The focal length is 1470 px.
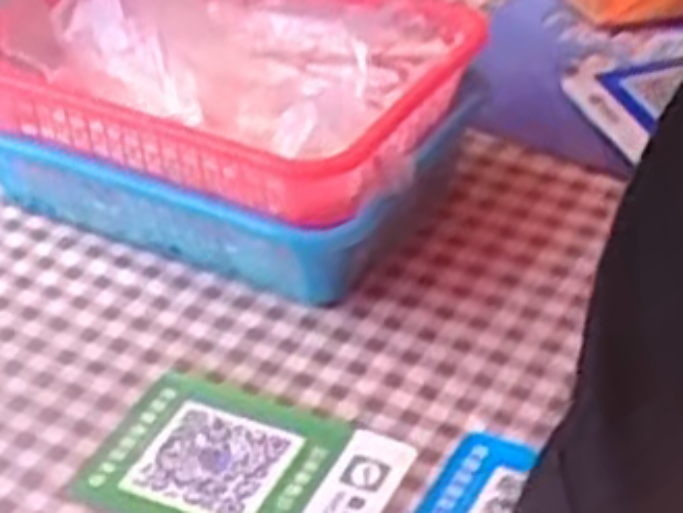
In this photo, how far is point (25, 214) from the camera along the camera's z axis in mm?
885

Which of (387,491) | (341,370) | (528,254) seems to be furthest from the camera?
(528,254)

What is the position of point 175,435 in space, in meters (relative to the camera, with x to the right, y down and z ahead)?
(-0.084, 0.090, 0.735)

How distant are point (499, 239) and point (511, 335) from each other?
85 mm

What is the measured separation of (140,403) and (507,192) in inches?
11.03

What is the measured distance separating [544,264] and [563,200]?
0.065 m

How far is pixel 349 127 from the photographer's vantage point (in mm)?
799

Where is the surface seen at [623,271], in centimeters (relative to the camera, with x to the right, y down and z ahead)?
(5.5, 0.3, 29.3)

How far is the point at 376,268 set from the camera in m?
0.832

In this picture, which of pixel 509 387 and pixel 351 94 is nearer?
pixel 509 387

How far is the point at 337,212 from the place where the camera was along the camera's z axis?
763mm

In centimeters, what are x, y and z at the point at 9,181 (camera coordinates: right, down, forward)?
(-19.9, -4.5, 87.2)

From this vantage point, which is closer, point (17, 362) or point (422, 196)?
point (17, 362)

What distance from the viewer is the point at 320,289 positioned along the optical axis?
81.3 cm

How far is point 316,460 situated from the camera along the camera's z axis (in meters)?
0.715

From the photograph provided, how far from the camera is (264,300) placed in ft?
2.698

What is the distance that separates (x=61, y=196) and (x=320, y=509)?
0.276 m

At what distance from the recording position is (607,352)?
0.292 m

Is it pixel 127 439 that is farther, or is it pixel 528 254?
pixel 528 254

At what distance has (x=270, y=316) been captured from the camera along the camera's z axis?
0.812 m

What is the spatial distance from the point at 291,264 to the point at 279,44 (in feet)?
0.533

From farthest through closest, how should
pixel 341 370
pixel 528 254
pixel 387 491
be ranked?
pixel 528 254 > pixel 341 370 > pixel 387 491

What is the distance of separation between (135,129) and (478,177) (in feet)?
0.778
